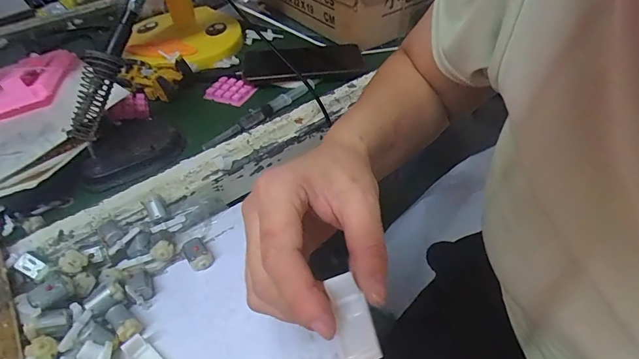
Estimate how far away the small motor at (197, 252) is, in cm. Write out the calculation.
Edges: (188, 240), (207, 268)
Actual span ≈ 3.0 cm
Span in pixels = sqrt((207 - 188)^2 + (268 - 240)^2) = 34 px
Focal length ≈ 410 px
Depth = focal length * actual span / span in pixels = 410 * 3.0 / 34 = 36.2 cm
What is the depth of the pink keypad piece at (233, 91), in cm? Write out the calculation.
Edges: (203, 97), (257, 88)
Actual span ≈ 7.3 cm
Span in pixels = sqrt((257 - 203)^2 + (97 - 88)^2) = 55 px
Depth = focal length * actual span / span in pixels = 410 * 7.3 / 55 = 54.4 cm
